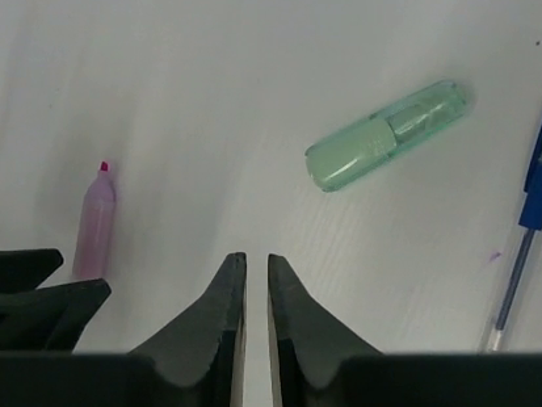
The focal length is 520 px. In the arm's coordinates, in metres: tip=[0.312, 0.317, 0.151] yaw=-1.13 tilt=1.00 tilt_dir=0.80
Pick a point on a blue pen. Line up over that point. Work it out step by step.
Blue pen: at (533, 213)
Where the gripper would land: (386, 243)
Offset right in the picture ≈ 0.069 m
Offset up in the picture ≈ 0.015 m
Picture right, in the arm's axes = (cos(yaw), sin(yaw)) = (cos(-1.13), sin(-1.13)) = (0.427, -0.904)
Picture up, in the arm's axes = (-sin(yaw), cos(yaw)) = (0.904, 0.427)
Move = offset right * picture right + offset up * picture up = 0.069 * (0.427, -0.904) + 0.015 * (0.904, 0.427) = (0.043, -0.056) m
Goal = tip + move = (0.312, 0.317) + (0.043, -0.056) = (0.355, 0.261) m
Distance to move = sqrt(0.043^2 + (-0.056)^2) = 0.071 m
Lined up before the move (within 0.02 m)? 0.071 >= 0.02, so no
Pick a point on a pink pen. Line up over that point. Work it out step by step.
Pink pen: at (95, 222)
Where the gripper would land: (386, 243)
Offset right in the picture ≈ -0.200 m
Offset up in the picture ≈ 0.012 m
Picture right, in the arm's axes = (cos(yaw), sin(yaw)) = (cos(-1.13), sin(-1.13)) = (0.427, -0.904)
Picture up, in the arm's axes = (-sin(yaw), cos(yaw)) = (0.904, 0.427)
Move = offset right * picture right + offset up * picture up = -0.200 * (0.427, -0.904) + 0.012 * (0.904, 0.427) = (-0.075, 0.186) m
Goal = tip + move = (0.312, 0.317) + (-0.075, 0.186) = (0.237, 0.503) m
Distance to move = sqrt((-0.075)^2 + 0.186^2) = 0.201 m
Lined up before the move (within 0.02 m)? 0.201 >= 0.02, so no
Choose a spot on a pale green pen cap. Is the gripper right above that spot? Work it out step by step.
Pale green pen cap: at (387, 134)
Where the gripper would land: (386, 243)
Offset right in the picture ≈ 0.005 m
Offset up in the picture ≈ 0.055 m
Picture right, in the arm's axes = (cos(yaw), sin(yaw)) = (cos(-1.13), sin(-1.13)) = (0.427, -0.904)
Picture up, in the arm's axes = (-sin(yaw), cos(yaw)) = (0.904, 0.427)
Move = offset right * picture right + offset up * picture up = 0.005 * (0.427, -0.904) + 0.055 * (0.904, 0.427) = (0.052, 0.019) m
Goal = tip + move = (0.312, 0.317) + (0.052, 0.019) = (0.364, 0.336) m
Distance to move = sqrt(0.052^2 + 0.019^2) = 0.055 m
Lined up (within 0.02 m)? 0.055 >= 0.02, so no
